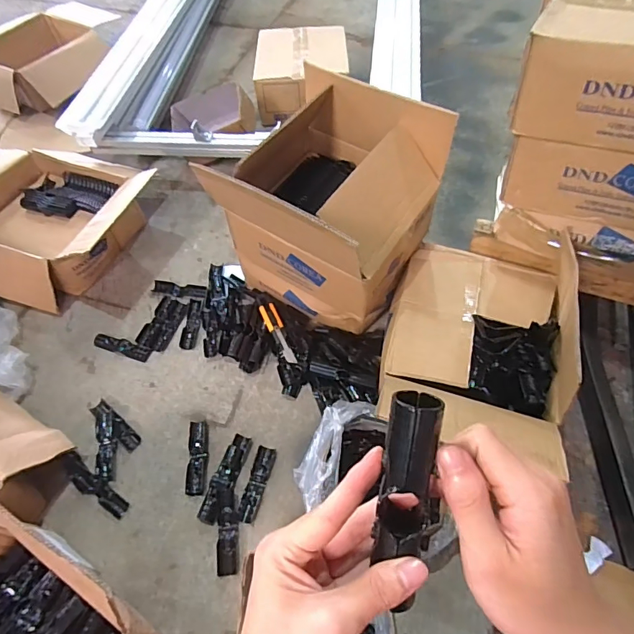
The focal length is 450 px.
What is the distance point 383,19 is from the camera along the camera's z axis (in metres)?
1.320

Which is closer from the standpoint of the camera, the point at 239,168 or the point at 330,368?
the point at 239,168

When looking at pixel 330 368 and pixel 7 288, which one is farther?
pixel 7 288

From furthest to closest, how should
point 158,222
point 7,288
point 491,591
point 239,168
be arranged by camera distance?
point 158,222
point 7,288
point 239,168
point 491,591

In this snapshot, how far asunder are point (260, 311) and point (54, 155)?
2.325ft

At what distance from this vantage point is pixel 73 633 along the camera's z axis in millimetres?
575

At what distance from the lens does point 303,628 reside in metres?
0.239

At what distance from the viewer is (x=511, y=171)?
28.59 inches

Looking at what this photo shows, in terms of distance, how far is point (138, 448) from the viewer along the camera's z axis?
0.852 m

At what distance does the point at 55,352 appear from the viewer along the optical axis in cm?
99.4

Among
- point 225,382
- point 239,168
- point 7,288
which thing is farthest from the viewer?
point 7,288

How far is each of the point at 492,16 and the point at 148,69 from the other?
1235mm

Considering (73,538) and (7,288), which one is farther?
(7,288)

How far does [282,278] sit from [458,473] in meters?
0.674

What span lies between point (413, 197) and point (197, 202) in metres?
0.675

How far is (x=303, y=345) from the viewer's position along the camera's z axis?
90.3 centimetres

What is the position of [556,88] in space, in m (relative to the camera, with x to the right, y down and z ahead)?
(0.318, -0.303, 0.601)

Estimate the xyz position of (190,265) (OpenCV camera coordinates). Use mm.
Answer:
(-305, -124, 1093)

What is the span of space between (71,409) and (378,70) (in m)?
1.089

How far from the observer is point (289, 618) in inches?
9.65

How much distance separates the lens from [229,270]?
107.8 cm

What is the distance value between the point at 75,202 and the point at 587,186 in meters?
1.085

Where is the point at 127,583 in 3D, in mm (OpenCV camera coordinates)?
(-303, 427, 724)
